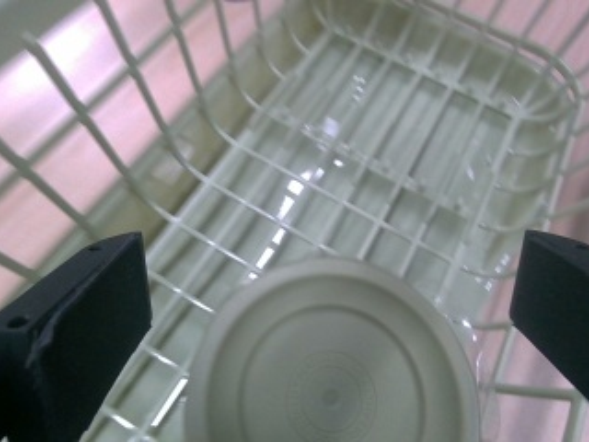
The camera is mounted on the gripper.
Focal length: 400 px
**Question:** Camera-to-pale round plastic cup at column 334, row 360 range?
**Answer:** 11.4 centimeters

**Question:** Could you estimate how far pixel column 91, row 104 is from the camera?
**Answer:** 15.9 centimeters

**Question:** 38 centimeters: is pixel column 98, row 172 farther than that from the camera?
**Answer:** no

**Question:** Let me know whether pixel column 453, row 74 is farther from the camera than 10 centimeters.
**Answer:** yes

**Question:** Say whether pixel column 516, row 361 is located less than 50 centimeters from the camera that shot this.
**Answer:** yes

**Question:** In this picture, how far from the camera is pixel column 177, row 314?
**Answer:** 20.4 centimeters

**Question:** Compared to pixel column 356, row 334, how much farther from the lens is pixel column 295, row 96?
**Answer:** 14.6 centimeters

